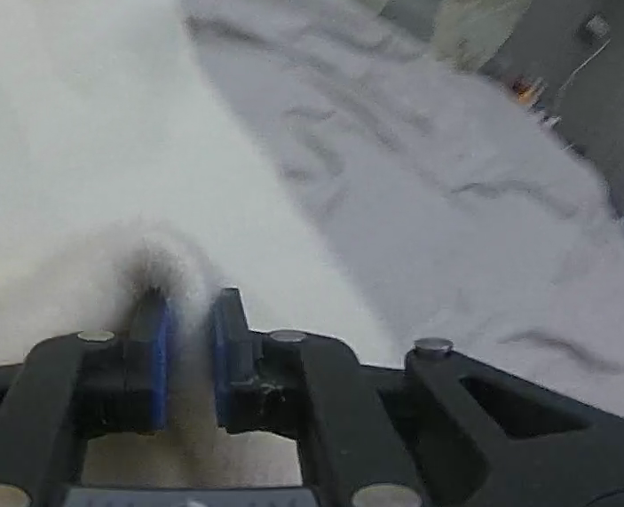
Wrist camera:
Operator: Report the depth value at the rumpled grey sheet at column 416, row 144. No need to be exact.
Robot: 30 inches.
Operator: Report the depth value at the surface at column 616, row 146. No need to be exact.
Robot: 69 inches.
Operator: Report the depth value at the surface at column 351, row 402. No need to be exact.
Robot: 3 inches.
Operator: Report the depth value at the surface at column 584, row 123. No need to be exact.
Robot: 71 inches.
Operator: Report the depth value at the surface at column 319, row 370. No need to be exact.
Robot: 4 inches.
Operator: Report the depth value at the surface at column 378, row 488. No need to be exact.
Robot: 3 inches.
